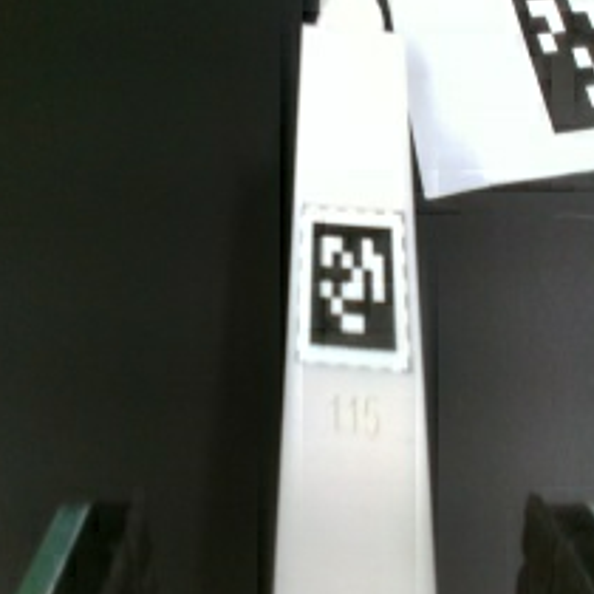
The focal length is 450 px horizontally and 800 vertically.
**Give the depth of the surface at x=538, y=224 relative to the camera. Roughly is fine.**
The surface at x=538, y=224 has a depth from the camera of 15 cm.

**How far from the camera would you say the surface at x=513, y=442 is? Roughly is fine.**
Along the camera's viewing axis, the surface at x=513, y=442 is 13 cm out.

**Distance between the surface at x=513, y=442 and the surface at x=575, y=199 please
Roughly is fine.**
The Euclidean distance from the surface at x=513, y=442 to the surface at x=575, y=199 measures 6 cm.

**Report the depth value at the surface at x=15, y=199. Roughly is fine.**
The surface at x=15, y=199 sits 15 cm from the camera.

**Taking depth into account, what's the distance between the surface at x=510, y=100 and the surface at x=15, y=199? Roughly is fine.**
The direct distance between the surface at x=510, y=100 and the surface at x=15, y=199 works out to 18 cm.

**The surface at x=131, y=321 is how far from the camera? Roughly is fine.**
In camera coordinates, the surface at x=131, y=321 has a depth of 14 cm.

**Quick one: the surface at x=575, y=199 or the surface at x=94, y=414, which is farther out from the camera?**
Depth comparison of the surface at x=94, y=414 and the surface at x=575, y=199: the farther is the surface at x=575, y=199.

